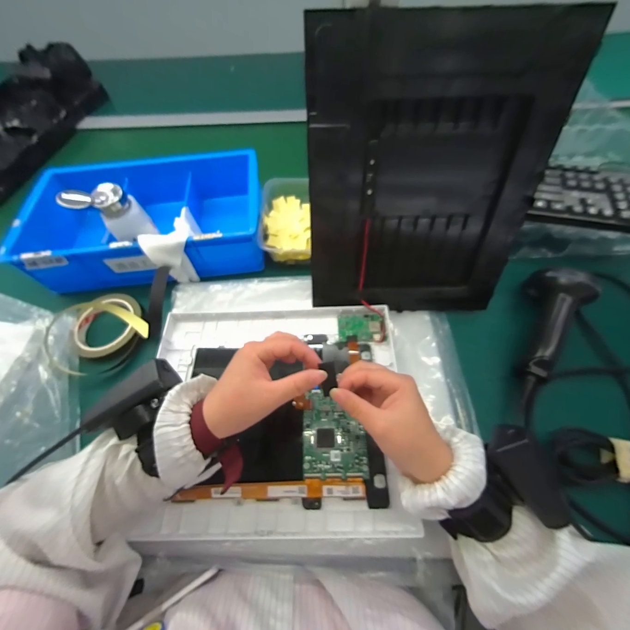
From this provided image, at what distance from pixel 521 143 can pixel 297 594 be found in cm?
46.4

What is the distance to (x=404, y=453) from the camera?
21.9cm

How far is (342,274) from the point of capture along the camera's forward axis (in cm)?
35.3

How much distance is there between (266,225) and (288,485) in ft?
1.181

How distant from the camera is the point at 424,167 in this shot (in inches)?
11.21

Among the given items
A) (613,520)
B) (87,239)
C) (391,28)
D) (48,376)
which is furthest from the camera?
(87,239)

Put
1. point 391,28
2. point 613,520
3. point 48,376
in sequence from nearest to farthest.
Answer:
1. point 391,28
2. point 613,520
3. point 48,376

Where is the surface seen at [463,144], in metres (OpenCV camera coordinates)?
(0.146, -0.168, 0.274)

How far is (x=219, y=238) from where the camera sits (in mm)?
374

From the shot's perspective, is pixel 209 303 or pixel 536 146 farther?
pixel 209 303

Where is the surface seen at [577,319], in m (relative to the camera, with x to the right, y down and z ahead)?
(0.362, 0.006, 0.383)

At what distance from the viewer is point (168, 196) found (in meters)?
0.511

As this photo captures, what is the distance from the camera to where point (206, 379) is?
0.251 metres

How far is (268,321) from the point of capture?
38.8 cm

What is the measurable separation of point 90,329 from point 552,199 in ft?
2.279

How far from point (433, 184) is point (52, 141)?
829 millimetres

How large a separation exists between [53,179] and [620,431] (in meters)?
0.868

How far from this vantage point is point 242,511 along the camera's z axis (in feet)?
0.947

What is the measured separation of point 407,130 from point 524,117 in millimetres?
109

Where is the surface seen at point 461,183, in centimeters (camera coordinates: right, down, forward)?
(15.5, -13.9, 29.5)

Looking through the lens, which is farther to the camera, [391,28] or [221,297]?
[221,297]

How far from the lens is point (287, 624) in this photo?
0.694ft

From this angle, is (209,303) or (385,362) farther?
(209,303)
